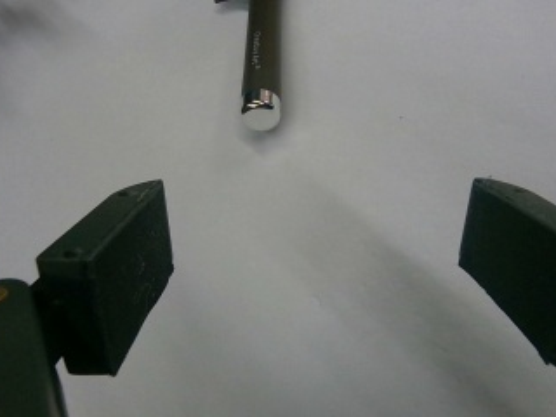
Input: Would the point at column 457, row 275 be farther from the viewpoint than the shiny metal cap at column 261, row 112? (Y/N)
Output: N
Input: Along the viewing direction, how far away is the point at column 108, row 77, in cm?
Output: about 25.0 cm
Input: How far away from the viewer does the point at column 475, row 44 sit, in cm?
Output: about 17.2 cm
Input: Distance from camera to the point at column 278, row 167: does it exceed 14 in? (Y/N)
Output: N
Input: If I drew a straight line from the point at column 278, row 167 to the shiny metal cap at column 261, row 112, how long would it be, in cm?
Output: about 2.6 cm
